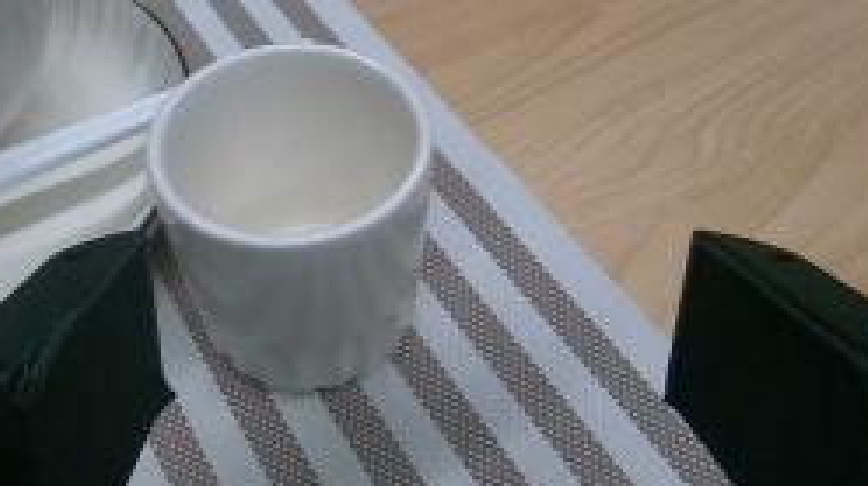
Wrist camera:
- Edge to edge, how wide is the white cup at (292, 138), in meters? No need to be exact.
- 0.06 meters
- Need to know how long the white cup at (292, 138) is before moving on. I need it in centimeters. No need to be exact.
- 9 centimeters
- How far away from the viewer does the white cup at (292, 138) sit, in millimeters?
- 203 millimeters
